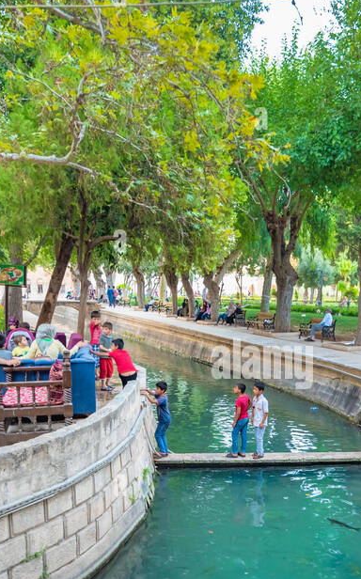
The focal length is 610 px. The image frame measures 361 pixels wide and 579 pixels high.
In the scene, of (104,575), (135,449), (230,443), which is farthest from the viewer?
(230,443)

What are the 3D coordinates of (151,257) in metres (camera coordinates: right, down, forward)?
(-0.90, -0.97, 21.56)

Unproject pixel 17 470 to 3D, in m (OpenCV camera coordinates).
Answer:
(-1.77, 1.99, 6.68)

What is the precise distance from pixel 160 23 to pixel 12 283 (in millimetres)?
13080

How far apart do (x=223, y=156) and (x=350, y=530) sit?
6314 millimetres

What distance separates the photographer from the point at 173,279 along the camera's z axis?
42249 millimetres

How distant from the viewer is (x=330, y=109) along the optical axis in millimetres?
22800

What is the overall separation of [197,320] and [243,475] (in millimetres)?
28131

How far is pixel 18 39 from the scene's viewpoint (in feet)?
28.7

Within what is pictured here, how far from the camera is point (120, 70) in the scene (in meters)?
8.71

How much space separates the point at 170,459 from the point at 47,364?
4408 millimetres

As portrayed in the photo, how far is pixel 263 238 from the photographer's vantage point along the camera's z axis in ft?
113

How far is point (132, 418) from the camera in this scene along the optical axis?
1062cm

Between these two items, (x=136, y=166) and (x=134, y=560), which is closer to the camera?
(x=134, y=560)

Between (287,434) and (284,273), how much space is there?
53.1ft

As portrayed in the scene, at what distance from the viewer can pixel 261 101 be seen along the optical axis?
2904cm

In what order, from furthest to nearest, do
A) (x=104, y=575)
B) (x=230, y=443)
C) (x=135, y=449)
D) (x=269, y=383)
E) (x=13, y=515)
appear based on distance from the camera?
1. (x=269, y=383)
2. (x=230, y=443)
3. (x=135, y=449)
4. (x=104, y=575)
5. (x=13, y=515)

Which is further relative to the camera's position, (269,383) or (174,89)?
(269,383)

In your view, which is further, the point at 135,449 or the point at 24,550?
the point at 135,449

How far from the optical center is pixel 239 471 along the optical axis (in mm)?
12238

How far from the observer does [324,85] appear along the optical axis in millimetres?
23973

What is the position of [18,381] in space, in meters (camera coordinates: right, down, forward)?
(-2.31, 1.37, 9.08)

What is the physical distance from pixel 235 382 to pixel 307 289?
45767 millimetres
